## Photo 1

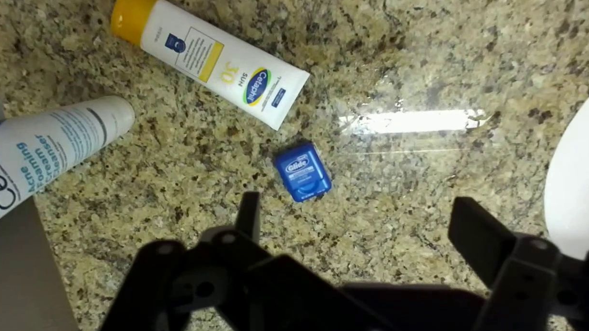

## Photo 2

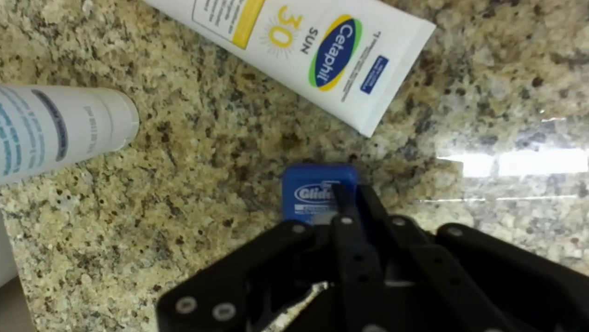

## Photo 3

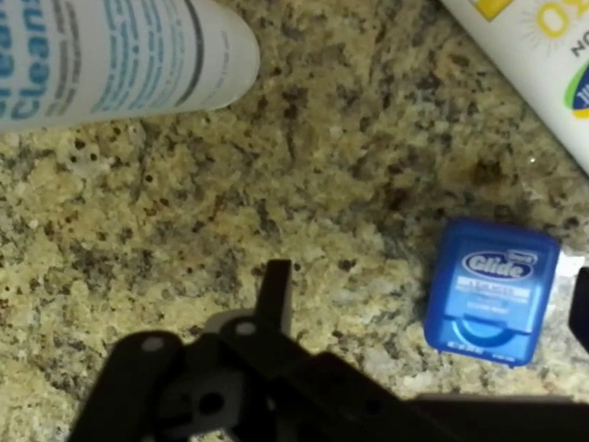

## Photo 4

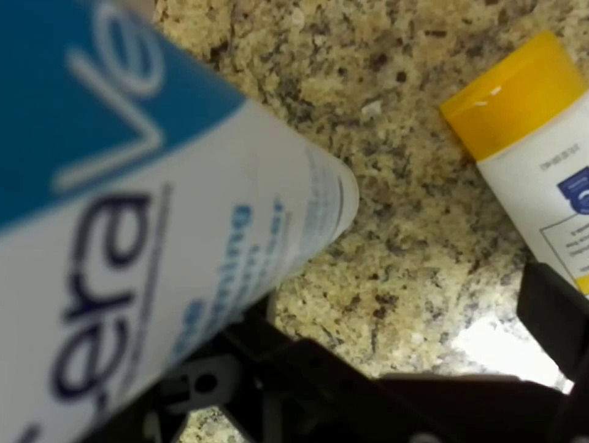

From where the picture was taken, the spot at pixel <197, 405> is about 0.12 meters away.
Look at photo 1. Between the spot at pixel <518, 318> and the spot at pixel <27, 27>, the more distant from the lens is the spot at pixel <27, 27>.
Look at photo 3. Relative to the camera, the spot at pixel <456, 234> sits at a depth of 0.18 meters.
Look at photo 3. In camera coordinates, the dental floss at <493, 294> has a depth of 0.18 meters.
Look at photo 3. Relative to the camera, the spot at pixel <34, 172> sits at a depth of 0.24 meters.
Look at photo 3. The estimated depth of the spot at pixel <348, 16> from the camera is 0.19 meters.
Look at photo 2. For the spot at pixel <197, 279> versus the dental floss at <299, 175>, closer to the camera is the spot at pixel <197, 279>.
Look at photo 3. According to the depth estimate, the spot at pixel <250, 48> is 0.19 meters from the camera.
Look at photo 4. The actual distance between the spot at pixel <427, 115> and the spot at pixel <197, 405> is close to 0.14 meters.
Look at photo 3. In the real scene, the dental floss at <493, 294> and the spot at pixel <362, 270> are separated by 0.05 meters, point to point.
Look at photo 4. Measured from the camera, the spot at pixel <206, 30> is 0.21 meters away.
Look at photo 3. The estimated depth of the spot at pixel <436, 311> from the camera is 0.18 meters.
